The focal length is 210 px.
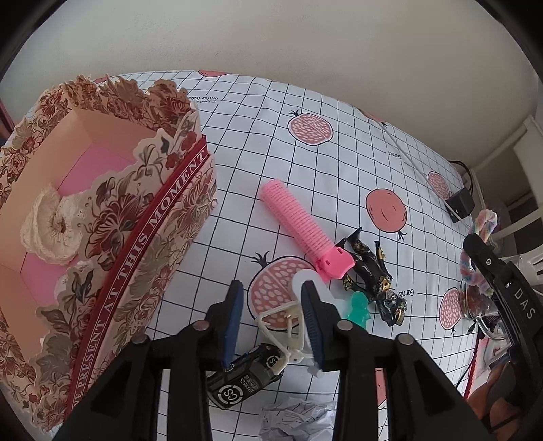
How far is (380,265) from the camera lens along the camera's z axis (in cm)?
18.4

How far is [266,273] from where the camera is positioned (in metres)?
0.183

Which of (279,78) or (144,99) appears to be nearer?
(144,99)

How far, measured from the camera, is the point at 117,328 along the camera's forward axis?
91 millimetres

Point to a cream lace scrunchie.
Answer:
(49, 231)

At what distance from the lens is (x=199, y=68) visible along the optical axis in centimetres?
30.0

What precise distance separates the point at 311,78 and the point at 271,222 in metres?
0.306

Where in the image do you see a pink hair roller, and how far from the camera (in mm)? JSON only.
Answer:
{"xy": [301, 227], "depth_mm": 175}

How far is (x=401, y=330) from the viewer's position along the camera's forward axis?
0.606 feet

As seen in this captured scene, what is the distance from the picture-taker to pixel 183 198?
0.386 feet

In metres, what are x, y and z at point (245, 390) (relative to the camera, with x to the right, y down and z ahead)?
(-0.018, 0.114, 0.119)

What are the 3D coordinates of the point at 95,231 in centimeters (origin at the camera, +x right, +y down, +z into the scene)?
(-7.0, 0.0, 6.2)

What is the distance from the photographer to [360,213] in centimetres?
22.0

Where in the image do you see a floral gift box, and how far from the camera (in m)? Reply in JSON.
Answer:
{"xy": [101, 221], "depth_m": 0.064}

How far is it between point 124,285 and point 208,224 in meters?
0.105

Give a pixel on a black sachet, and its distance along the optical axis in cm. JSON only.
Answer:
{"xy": [244, 379], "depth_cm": 12.3}

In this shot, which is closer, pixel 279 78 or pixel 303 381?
pixel 303 381

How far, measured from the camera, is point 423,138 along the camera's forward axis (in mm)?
350

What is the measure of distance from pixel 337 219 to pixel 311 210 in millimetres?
31

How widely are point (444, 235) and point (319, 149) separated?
9.26 inches

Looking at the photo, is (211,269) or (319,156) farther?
(319,156)
